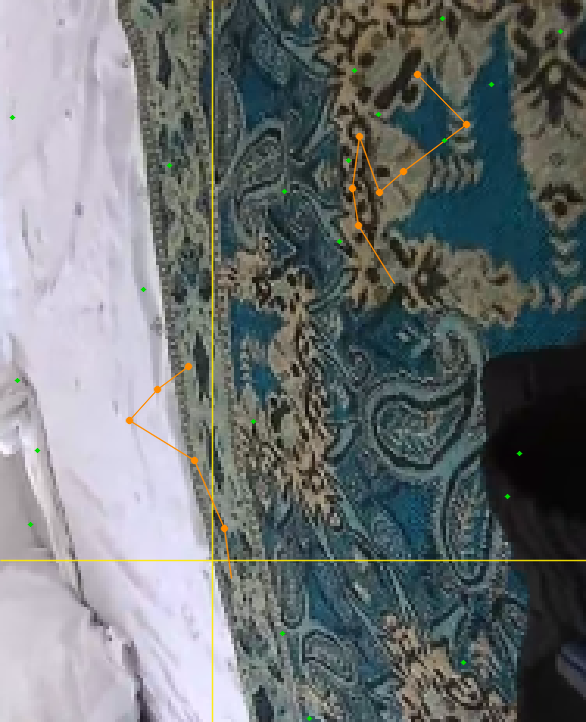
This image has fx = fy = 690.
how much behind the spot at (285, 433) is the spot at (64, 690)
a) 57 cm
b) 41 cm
a
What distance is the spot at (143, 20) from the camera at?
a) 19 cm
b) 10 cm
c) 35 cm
c
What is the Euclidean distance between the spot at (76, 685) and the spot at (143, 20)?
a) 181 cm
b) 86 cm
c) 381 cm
b
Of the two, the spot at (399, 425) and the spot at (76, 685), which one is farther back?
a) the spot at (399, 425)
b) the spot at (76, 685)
b
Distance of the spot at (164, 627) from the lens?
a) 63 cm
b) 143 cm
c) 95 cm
a
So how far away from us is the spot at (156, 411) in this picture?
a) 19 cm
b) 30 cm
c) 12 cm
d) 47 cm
d
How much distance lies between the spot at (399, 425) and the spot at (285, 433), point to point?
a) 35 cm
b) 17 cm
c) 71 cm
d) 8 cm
d
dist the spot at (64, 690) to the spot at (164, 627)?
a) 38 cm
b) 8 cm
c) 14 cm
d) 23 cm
a
